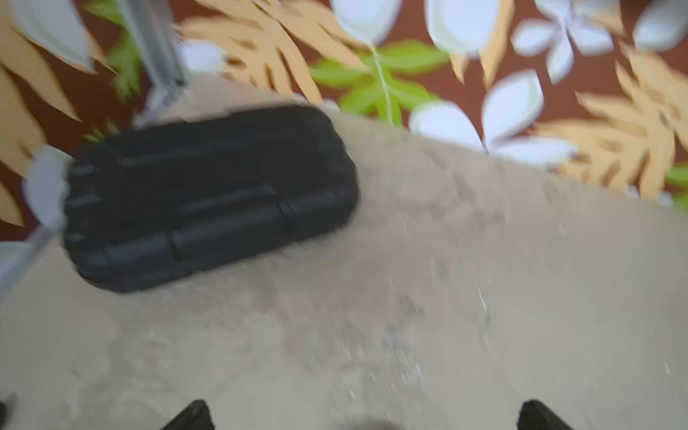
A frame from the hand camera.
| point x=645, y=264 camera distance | 363 millimetres |
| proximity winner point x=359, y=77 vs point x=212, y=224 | point x=212, y=224 |
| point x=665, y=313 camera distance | 328 millimetres |
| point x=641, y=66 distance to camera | 340 millimetres |
